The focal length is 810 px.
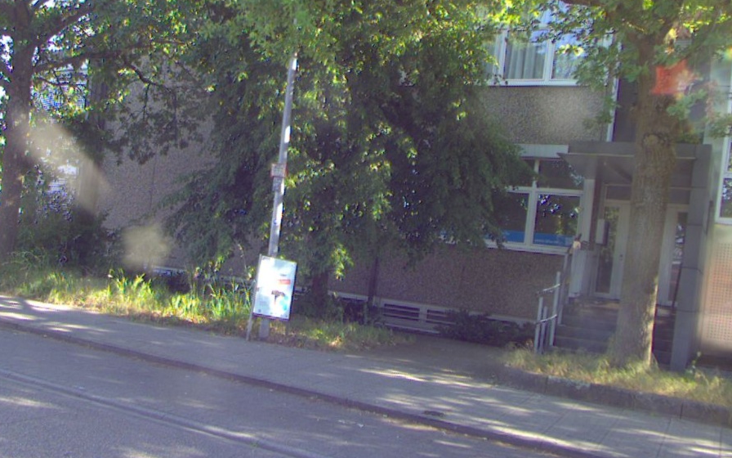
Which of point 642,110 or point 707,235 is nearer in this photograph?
point 642,110

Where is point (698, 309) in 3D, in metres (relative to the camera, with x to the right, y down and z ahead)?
(6.77, 1.62, 17.89)

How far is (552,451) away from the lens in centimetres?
783

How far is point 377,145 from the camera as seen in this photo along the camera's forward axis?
576 inches

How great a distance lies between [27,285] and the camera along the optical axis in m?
13.9

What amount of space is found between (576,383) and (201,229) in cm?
731

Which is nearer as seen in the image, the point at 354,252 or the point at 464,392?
the point at 464,392

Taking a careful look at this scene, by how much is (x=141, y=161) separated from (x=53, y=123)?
2.58 meters

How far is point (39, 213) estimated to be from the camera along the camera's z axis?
17.5 metres

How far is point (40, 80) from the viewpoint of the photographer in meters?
17.8

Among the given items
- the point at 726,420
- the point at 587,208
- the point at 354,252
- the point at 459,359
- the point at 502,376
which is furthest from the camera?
the point at 587,208

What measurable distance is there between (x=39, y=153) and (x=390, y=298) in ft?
34.1

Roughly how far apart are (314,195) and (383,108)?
9.35 feet

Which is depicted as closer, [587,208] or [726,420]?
[726,420]

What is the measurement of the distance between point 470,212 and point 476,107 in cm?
186

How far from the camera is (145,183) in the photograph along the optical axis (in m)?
24.0

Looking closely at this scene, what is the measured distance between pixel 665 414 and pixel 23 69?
1300 cm

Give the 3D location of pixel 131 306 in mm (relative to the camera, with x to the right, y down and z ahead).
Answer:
(-3955, 1248, 13126)

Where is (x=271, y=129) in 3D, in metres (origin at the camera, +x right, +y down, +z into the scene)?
(-1.59, -1.61, 13.50)

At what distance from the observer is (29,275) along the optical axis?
48.4ft

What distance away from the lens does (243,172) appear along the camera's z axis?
1493 centimetres

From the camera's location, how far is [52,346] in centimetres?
971

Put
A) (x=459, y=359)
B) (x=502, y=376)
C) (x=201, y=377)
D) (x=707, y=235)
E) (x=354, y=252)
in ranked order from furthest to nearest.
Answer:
(x=707, y=235)
(x=354, y=252)
(x=459, y=359)
(x=502, y=376)
(x=201, y=377)
